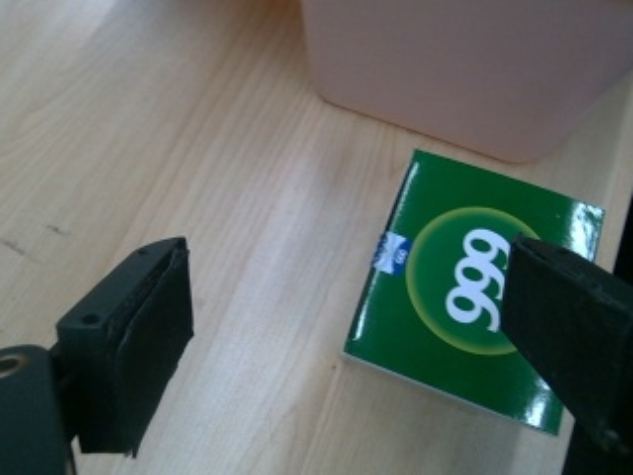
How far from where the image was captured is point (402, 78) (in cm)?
22.1

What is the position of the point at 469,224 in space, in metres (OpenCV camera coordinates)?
(0.058, -0.005, 0.165)

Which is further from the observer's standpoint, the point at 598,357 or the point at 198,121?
the point at 198,121

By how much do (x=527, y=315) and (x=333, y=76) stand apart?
189mm

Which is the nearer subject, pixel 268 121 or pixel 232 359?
pixel 232 359

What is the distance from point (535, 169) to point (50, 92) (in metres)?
0.315

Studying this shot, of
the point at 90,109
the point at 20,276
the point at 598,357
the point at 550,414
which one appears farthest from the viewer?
the point at 90,109

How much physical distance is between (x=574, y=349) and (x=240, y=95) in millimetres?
247

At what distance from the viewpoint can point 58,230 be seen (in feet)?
0.834

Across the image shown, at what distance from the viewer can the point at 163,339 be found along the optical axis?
82 mm

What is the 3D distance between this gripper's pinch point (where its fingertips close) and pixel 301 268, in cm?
12.8

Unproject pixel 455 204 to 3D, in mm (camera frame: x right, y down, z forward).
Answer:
(54, -13, 167)

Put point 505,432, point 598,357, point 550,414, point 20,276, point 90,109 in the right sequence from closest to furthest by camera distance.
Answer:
1. point 598,357
2. point 550,414
3. point 505,432
4. point 20,276
5. point 90,109

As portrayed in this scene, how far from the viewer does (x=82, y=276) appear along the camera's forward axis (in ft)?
0.804

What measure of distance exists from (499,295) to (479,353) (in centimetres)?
2.2

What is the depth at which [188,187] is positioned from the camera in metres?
0.258

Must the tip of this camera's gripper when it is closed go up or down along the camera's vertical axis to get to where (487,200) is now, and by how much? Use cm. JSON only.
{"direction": "up", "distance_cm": 2.2}

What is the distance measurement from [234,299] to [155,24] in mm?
205

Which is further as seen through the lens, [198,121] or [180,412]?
[198,121]

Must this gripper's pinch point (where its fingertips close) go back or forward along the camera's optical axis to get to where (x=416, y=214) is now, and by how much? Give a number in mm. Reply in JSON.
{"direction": "forward", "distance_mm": 52}

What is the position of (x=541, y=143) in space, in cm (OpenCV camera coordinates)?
(11.8, -5.0, 22.9)

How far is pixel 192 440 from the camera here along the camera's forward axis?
0.217 meters

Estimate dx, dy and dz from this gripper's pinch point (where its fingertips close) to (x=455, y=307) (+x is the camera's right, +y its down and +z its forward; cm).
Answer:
(4.4, 1.8, 4.1)

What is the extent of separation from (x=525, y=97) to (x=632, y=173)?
101 millimetres

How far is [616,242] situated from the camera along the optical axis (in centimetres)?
23.8

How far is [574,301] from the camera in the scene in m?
0.078

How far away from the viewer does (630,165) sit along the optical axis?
0.823 ft
